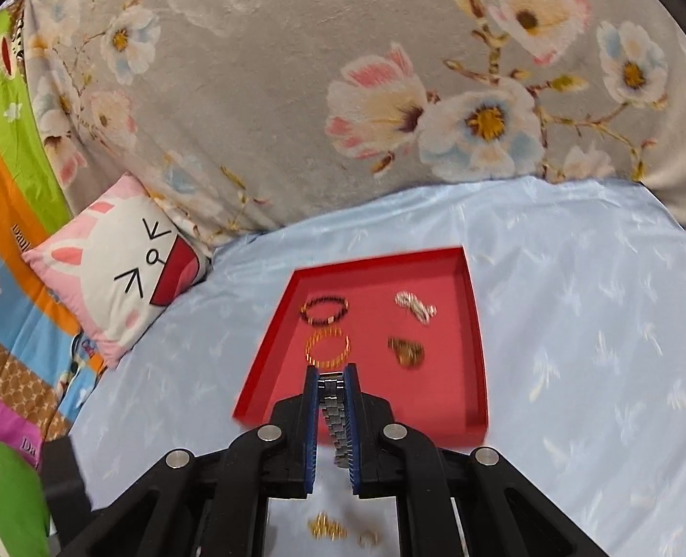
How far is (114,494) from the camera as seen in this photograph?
243 millimetres

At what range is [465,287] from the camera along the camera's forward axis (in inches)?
14.22

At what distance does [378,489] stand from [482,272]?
0.36 m

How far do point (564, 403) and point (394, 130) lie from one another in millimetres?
446

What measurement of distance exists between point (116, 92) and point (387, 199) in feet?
2.00

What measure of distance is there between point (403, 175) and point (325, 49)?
0.858 feet

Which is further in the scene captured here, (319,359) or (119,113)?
(119,113)

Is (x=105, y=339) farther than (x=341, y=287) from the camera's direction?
Yes

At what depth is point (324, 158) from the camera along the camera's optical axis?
0.51m

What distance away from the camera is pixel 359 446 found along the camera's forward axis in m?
0.07

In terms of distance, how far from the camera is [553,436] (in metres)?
0.19

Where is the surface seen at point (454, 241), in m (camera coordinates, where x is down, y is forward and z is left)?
(-0.057, 0.422, -0.166)

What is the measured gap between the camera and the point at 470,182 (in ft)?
1.61

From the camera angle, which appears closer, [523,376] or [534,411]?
[534,411]

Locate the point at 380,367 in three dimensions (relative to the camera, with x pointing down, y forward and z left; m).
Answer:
(0.098, 0.320, -0.043)

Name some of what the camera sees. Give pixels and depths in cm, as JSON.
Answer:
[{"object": "silver wristwatch", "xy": [333, 414], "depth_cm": 11.9}]

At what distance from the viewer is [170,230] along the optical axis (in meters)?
0.63

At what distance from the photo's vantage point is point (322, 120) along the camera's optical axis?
0.44 meters
